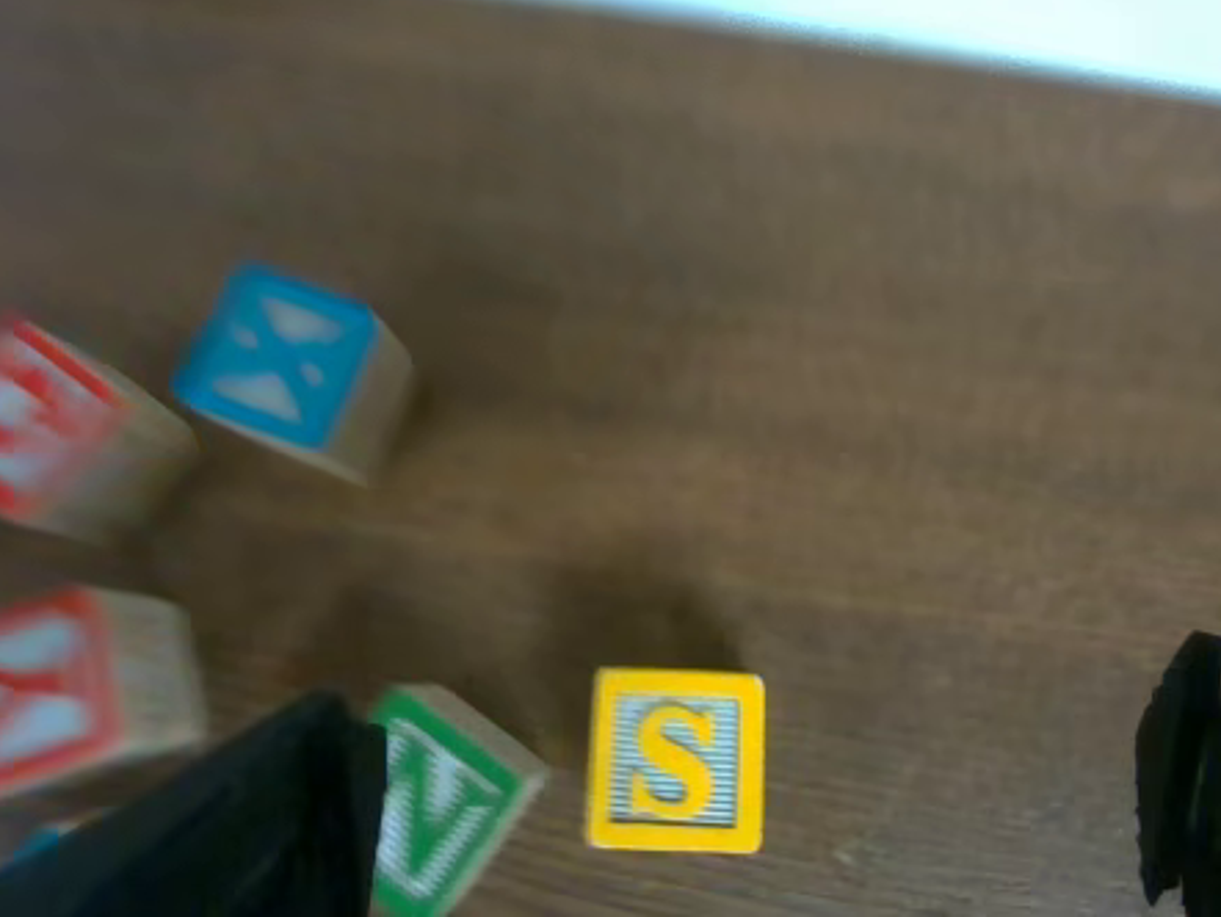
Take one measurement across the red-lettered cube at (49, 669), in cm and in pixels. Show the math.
Actual span ≈ 3.2 cm
Edges: (32, 603), (76, 772)
Span in pixels = sqrt((76 - 32)^2 + (772 - 603)^2) = 175 px
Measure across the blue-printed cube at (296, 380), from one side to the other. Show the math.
Actual span ≈ 3.2 cm
Edges: (268, 443), (335, 297)
Span in pixels = sqrt((335 - 268)^2 + (443 - 297)^2) = 161 px
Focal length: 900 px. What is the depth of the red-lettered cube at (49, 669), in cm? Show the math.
Distance = focal length * actual span / span in pixels = 900 * 3.2 / 175 = 16.5 cm
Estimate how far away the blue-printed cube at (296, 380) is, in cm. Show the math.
Distance = focal length * actual span / span in pixels = 900 * 3.2 / 161 = 17.9 cm
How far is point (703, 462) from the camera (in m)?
0.21
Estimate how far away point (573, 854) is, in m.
0.19
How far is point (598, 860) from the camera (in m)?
0.19
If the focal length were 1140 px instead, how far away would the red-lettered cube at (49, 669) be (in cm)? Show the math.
Distance = focal length * actual span / span in pixels = 1140 * 3.2 / 175 = 20.8 cm
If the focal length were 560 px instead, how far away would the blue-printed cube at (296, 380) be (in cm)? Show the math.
Distance = focal length * actual span / span in pixels = 560 * 3.2 / 161 = 11.1 cm
